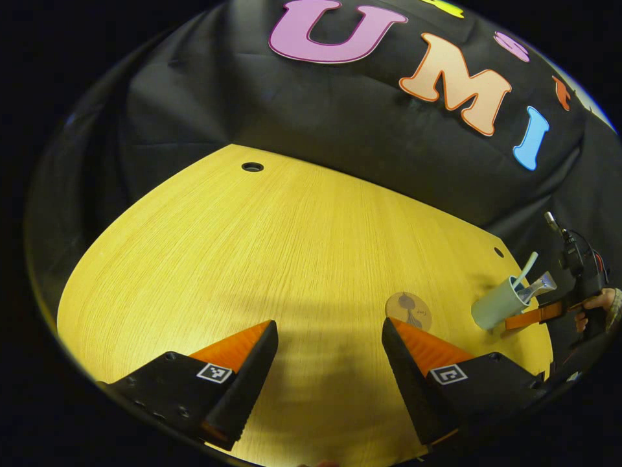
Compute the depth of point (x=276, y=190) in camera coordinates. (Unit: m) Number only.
0.418
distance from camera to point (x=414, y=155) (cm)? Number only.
50.0
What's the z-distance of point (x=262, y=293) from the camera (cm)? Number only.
23.5
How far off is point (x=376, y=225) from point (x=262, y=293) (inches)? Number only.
11.5
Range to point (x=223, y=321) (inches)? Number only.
7.6
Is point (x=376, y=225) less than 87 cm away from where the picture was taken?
yes
